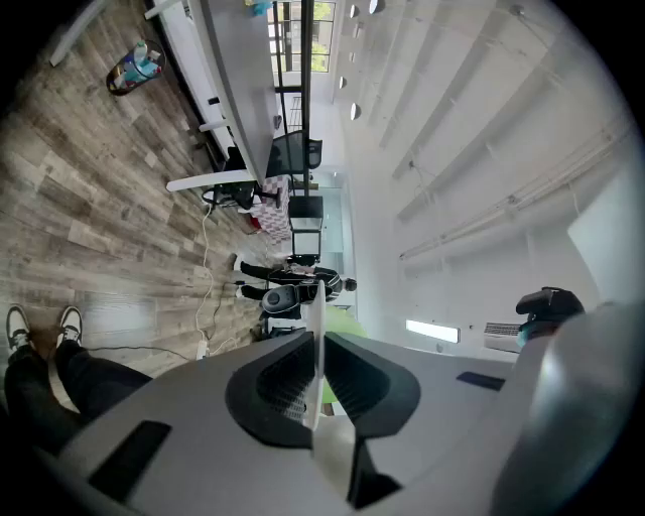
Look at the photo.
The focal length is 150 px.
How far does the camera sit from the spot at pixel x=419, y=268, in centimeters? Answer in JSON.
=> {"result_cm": 283.2}
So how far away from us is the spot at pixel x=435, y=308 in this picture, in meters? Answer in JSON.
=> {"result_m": 2.291}
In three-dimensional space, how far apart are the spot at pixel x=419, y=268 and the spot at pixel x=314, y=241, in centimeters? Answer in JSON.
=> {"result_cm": 226.8}
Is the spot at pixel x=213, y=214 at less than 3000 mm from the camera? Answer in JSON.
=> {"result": true}
